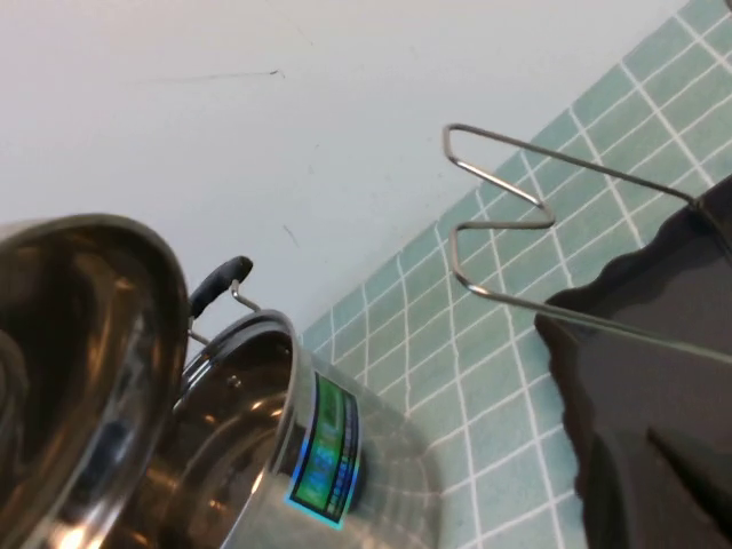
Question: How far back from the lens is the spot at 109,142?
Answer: 60.7 cm from the camera.

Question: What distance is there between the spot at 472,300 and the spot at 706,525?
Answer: They're about 45.0 cm apart.

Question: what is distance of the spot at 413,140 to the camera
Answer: 61.1 cm from the camera.

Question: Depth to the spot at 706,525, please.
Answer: Maybe 8.6 cm.

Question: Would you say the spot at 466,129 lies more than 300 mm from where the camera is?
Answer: yes

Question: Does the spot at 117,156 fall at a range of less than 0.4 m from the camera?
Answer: no

